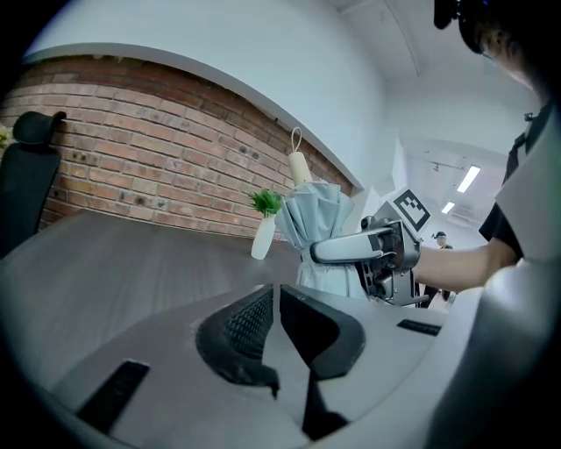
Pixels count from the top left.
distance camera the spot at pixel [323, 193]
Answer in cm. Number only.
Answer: 14.6
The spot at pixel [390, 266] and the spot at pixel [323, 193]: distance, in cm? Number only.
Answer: 12.8
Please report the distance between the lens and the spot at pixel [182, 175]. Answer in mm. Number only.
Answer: 490
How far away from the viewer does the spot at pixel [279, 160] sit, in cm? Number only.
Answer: 73.6
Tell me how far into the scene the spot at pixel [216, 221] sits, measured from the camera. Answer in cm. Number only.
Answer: 64.1
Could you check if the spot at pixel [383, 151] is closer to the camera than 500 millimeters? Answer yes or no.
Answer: No.
